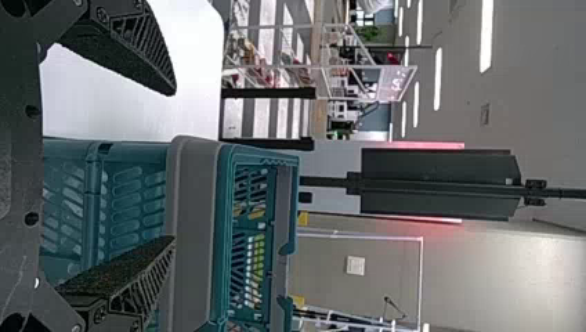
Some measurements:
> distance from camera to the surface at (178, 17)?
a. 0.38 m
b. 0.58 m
b
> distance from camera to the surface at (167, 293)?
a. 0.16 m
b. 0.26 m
b
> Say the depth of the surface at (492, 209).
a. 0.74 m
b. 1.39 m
b
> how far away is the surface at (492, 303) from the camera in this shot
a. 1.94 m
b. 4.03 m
a
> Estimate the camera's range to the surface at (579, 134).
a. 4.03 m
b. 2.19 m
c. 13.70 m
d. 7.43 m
b
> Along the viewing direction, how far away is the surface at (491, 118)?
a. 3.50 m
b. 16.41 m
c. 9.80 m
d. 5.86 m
a
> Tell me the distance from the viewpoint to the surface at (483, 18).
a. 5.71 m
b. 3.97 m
b
